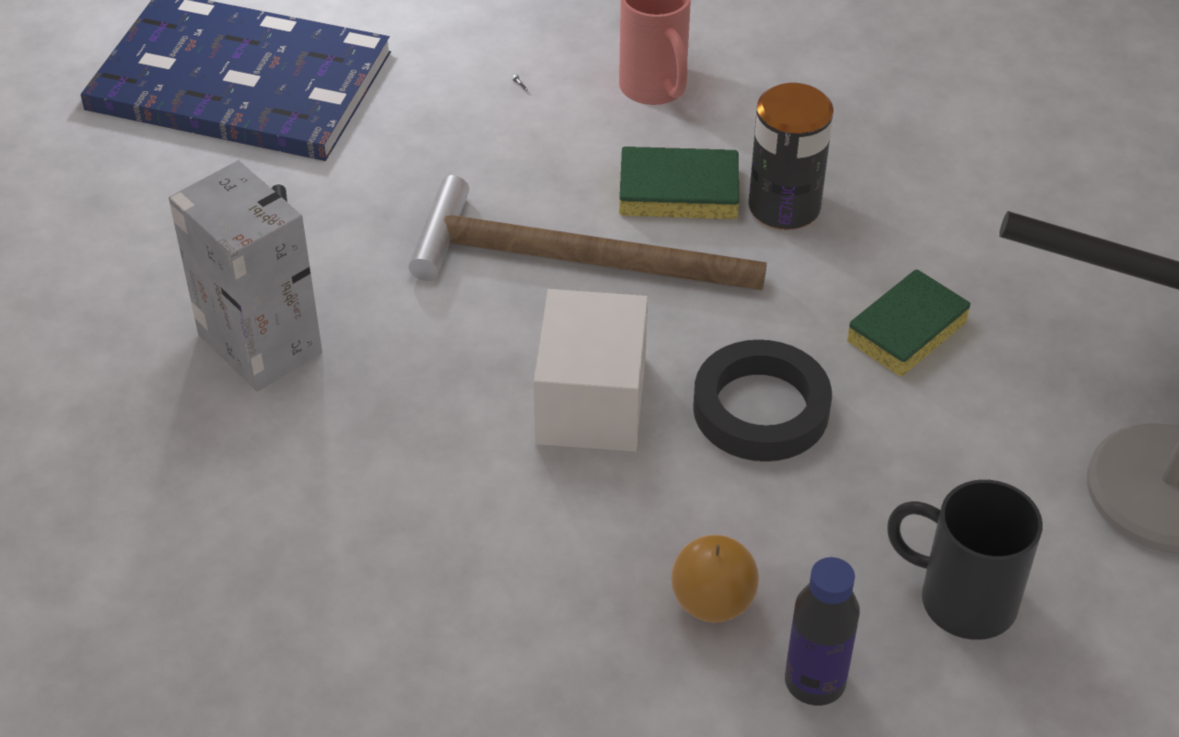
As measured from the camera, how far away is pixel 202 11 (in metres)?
1.89

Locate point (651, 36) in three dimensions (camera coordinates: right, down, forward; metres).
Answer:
(0.058, -0.309, 1.766)

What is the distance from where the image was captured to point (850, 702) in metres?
1.38

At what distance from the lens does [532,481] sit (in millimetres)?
1515

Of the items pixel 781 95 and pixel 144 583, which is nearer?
pixel 144 583

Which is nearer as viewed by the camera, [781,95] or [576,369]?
[576,369]

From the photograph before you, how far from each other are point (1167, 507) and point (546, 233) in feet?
1.87

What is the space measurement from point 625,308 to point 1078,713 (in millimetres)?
470

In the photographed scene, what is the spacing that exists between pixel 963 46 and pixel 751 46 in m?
0.21

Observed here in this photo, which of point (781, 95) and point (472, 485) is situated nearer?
point (472, 485)

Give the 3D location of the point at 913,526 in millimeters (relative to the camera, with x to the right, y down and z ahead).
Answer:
(253, 124, 1486)

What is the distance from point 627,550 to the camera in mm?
1469

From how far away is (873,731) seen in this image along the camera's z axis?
1361 mm

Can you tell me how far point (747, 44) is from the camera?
1.89 metres

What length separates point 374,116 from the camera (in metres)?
1.81

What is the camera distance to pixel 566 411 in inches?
59.29

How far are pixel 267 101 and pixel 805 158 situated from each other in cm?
52.0
